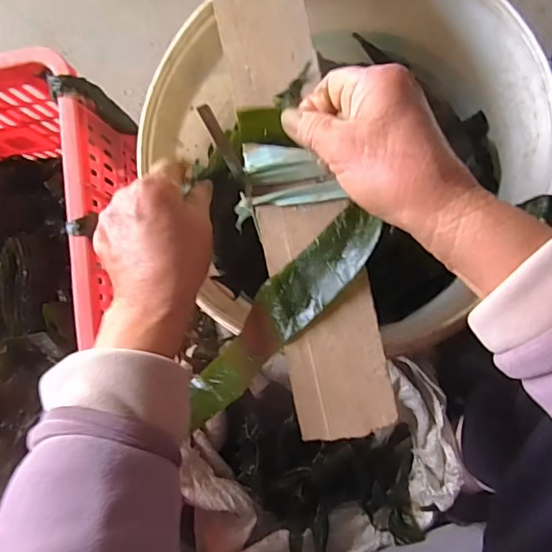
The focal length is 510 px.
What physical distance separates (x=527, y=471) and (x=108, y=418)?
25.9 cm

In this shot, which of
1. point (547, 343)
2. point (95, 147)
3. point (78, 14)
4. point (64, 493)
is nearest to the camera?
point (547, 343)

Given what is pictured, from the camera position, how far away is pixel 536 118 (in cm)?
37.9

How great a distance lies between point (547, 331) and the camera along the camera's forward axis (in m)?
0.220

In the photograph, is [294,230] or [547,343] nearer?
[547,343]

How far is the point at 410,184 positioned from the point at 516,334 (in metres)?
0.085

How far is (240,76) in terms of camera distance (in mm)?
336

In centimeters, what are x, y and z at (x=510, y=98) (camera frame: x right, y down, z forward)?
(19.2, -14.5, 41.2)

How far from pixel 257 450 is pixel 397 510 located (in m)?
0.179

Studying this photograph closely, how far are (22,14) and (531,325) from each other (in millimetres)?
926

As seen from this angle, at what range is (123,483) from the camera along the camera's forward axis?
9.85 inches

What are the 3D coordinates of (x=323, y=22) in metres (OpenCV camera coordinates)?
(0.044, -0.234, 0.466)

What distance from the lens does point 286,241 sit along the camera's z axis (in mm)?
321

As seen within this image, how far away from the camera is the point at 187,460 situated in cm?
57.4

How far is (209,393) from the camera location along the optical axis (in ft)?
1.325

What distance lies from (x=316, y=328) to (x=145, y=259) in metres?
0.113

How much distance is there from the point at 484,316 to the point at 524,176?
8.22 inches

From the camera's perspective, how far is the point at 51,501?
0.796ft

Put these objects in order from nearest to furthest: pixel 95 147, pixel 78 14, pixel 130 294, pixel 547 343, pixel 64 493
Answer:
pixel 547 343
pixel 64 493
pixel 130 294
pixel 95 147
pixel 78 14

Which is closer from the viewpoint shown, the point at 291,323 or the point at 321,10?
the point at 291,323

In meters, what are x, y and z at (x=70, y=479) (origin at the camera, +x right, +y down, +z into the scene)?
(-0.098, 0.098, 0.246)

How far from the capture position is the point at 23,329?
66.0 centimetres

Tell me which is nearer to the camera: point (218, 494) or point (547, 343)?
point (547, 343)
